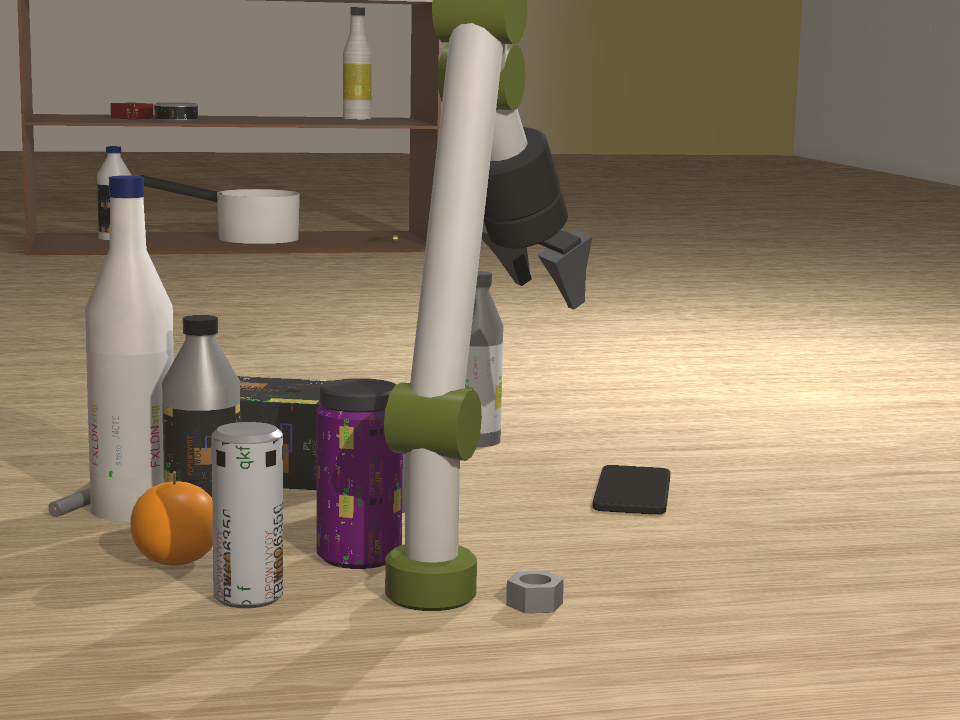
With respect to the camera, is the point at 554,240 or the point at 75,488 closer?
the point at 554,240

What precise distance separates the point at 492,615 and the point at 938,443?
75.1 centimetres

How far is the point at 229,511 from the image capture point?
1199 millimetres

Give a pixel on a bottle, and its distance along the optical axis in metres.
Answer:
(126, 361), 1.397 metres

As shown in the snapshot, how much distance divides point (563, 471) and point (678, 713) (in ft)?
1.941

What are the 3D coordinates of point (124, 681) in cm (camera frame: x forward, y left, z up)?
(107.5, 23.8, -21.5)

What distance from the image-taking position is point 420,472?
1211 millimetres

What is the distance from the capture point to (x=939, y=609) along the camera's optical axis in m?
1.246

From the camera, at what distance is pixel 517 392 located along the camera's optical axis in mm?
1978

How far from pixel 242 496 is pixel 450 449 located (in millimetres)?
158

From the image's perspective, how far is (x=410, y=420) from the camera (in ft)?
3.936

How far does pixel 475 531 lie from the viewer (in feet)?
4.651

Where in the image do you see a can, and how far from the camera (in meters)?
(247, 514), 1.198 meters

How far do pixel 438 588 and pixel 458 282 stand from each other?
23.1cm

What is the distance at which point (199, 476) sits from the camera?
1382mm

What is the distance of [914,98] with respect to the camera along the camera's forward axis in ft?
17.531

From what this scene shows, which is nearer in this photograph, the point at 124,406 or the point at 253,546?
the point at 253,546

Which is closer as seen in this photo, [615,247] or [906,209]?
[615,247]

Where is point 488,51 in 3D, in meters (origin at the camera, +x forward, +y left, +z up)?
(1.219, -0.006, 0.234)
